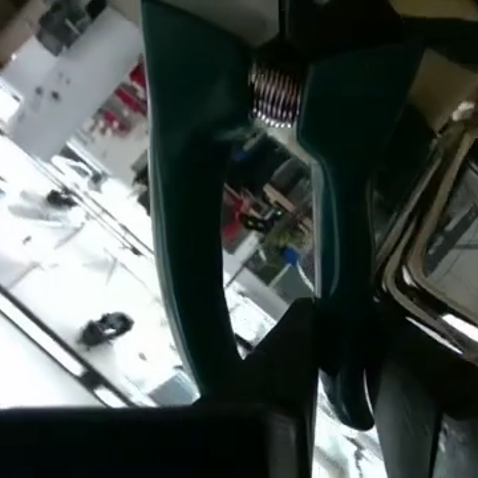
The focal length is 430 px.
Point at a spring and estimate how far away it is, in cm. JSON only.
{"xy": [276, 88], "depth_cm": 8.9}
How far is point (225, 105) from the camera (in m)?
0.091
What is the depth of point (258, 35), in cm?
8.7
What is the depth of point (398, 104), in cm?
8.7
